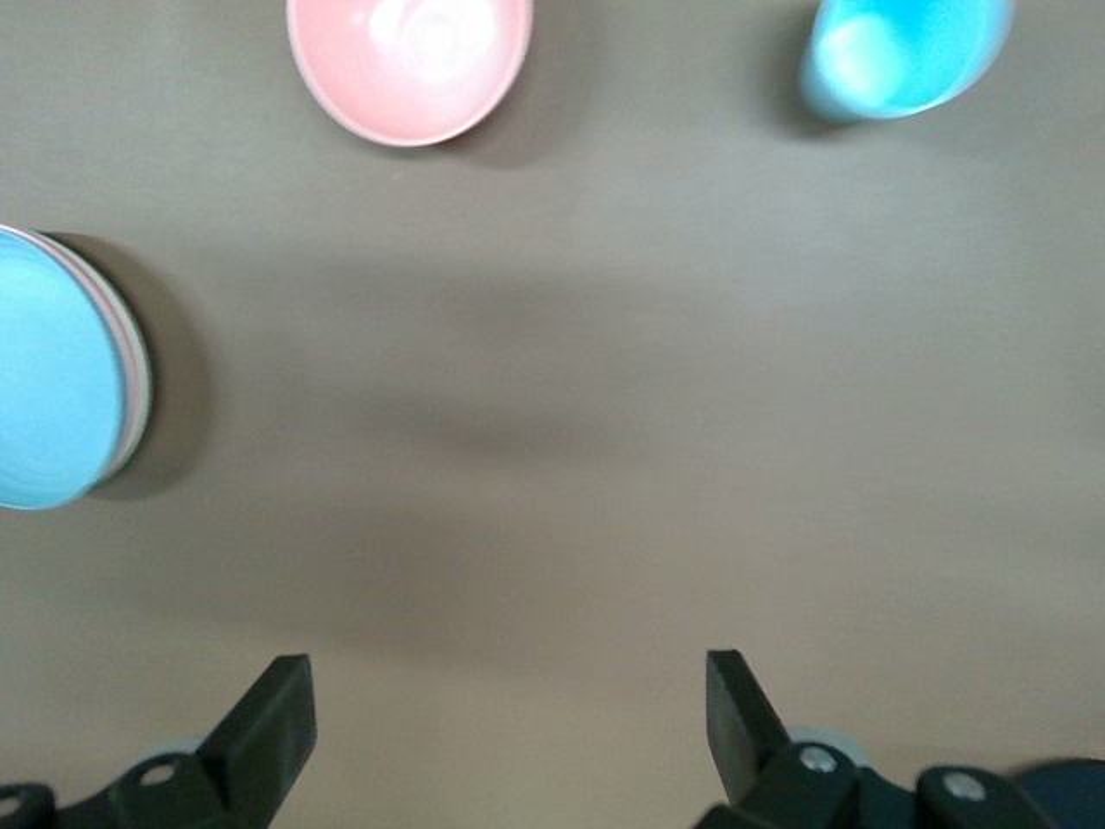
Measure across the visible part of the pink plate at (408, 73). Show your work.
Real size: about 12.7 cm
Opposite edges: (301, 73), (517, 73)
Apparent size = 517 - 301 = 216 px
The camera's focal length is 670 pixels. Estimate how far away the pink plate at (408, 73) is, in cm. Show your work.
Depth = focal length * real size / apparent size = 670 * 12.7 / 216 = 39.4 cm
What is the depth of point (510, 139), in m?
0.415
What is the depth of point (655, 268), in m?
0.422
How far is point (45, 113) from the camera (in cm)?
45.4
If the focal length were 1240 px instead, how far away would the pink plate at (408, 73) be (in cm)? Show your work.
Depth = focal length * real size / apparent size = 1240 * 12.7 / 216 = 72.9 cm
